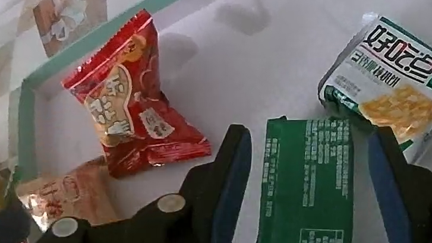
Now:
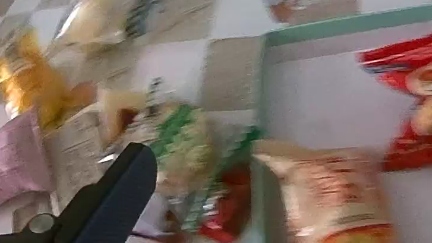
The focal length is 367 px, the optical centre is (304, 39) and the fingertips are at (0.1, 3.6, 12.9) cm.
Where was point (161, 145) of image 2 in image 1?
out of view
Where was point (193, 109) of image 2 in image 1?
out of view
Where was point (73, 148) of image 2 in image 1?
out of view
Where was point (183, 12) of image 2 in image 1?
out of view
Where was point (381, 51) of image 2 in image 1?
[75, 76]
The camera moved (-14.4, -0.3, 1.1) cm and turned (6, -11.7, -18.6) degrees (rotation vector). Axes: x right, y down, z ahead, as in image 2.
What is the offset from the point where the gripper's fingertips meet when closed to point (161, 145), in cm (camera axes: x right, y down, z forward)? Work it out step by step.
Match in image 1: out of view, so can't triangulate
Depth ~ 17.5 cm
Right of the camera ~ -7.5 cm
Down from the camera ~ 5.5 cm
Offset = (right, down, depth) - fingertips = (-7.5, 5.5, 17.5) - (0.1, 3.6, 12.9) = (-7.6, 1.9, 4.6) cm
Would closing now pinch that exact spot? no
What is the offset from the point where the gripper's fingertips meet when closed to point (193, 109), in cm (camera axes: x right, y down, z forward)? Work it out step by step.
Match in image 1: out of view, so can't triangulate
Depth ~ 19.0 cm
Right of the camera ~ -6.0 cm
Down from the camera ~ 3.8 cm
Offset = (right, down, depth) - fingertips = (-6.0, 3.8, 19.0) - (0.1, 3.6, 12.9) = (-6.1, 0.2, 6.1) cm
Would closing now pinch that exact spot? no
